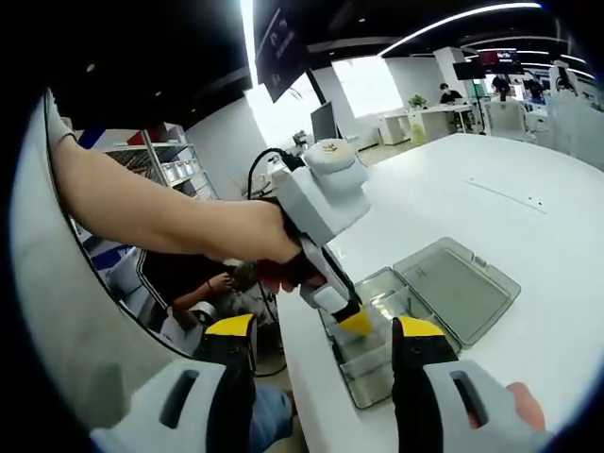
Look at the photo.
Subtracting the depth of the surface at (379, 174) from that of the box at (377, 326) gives -0.499 m.
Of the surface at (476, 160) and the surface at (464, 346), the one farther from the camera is the surface at (476, 160).
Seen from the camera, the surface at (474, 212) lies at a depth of 0.334 m.
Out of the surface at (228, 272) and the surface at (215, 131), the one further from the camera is the surface at (215, 131).
